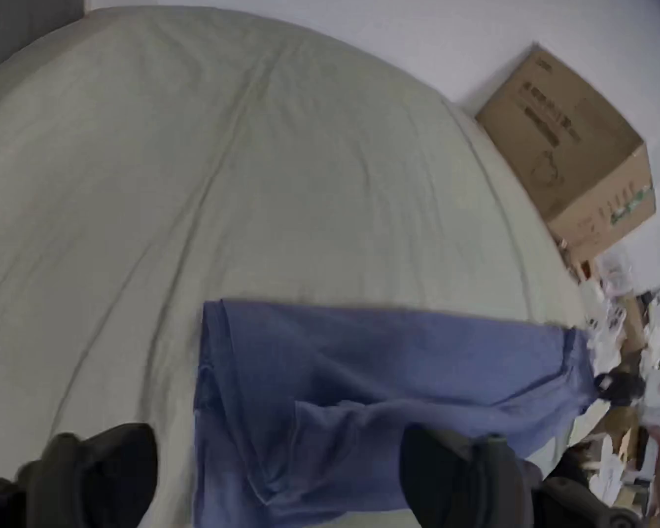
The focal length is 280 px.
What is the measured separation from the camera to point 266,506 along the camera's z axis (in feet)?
0.37

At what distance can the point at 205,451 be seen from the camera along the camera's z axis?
0.382 ft

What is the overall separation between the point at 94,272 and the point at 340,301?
175 millimetres

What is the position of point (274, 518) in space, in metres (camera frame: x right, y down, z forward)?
(-0.025, 0.143, 0.111)

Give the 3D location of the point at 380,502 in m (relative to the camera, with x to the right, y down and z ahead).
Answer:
(0.042, 0.154, 0.139)

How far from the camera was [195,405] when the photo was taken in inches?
5.02

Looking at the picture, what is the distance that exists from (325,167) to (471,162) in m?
0.46

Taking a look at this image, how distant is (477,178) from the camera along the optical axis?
0.53 m

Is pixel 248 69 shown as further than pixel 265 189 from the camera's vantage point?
Yes

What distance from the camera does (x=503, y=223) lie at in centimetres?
48.6

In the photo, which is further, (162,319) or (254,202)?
(254,202)

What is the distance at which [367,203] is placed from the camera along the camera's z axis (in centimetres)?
28.9

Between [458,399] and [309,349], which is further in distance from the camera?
[458,399]

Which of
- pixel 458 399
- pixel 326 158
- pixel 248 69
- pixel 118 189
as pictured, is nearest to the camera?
pixel 118 189

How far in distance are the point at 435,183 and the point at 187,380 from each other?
40.6 cm

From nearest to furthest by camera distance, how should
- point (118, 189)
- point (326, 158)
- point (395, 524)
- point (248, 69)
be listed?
point (395, 524), point (118, 189), point (326, 158), point (248, 69)

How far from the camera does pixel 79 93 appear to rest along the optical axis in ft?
0.67

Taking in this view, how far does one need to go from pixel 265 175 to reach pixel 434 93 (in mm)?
941

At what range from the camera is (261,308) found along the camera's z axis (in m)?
0.17

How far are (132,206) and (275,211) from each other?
4.44 inches

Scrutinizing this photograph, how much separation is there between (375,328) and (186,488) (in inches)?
6.55

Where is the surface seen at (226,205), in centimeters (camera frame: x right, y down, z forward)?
(-7.9, -4.8, 20.6)

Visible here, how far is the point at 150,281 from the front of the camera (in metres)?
0.15
